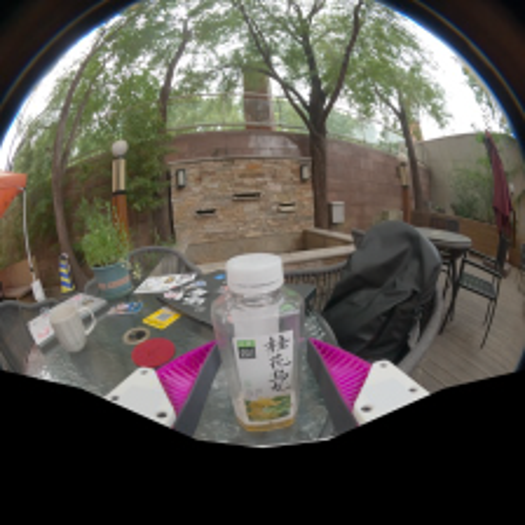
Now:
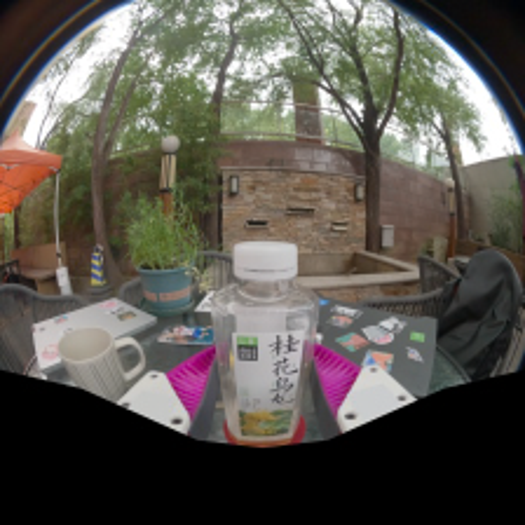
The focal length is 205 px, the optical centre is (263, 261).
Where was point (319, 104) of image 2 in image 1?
[269, 91]
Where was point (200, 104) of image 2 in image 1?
[147, 105]
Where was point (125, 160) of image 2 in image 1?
[80, 168]
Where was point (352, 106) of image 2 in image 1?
[299, 91]
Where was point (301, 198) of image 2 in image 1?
[246, 183]
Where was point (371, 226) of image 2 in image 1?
[319, 204]
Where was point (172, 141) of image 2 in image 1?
[120, 146]
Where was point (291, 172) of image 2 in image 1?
[235, 160]
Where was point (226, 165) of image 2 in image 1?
[173, 160]
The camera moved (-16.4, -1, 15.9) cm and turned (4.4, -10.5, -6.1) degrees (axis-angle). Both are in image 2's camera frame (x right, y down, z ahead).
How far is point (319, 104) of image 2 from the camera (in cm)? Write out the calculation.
Same point in image 1: (269, 91)
Lens distortion: too large to triangulate
Depth ~ 304.1 cm
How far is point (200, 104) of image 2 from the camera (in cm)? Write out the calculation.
Same point in image 1: (147, 105)
Lens distortion: too large to triangulate
Depth ~ 220.7 cm
